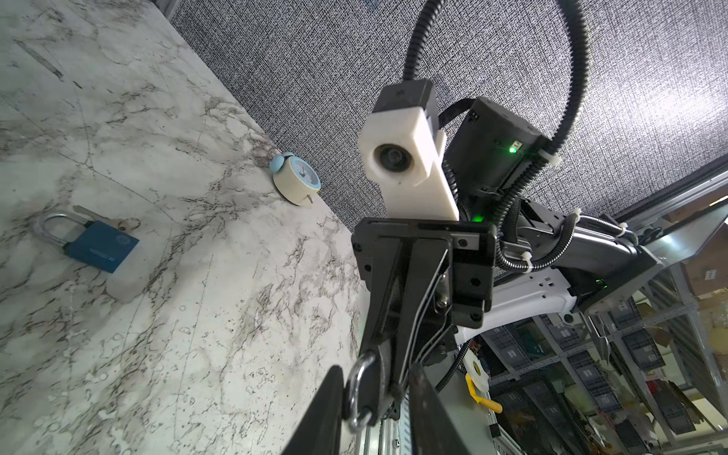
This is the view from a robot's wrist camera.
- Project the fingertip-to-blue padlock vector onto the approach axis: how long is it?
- Around 13.9 centimetres forward.
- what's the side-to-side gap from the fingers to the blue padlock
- It's 24.0 centimetres left.
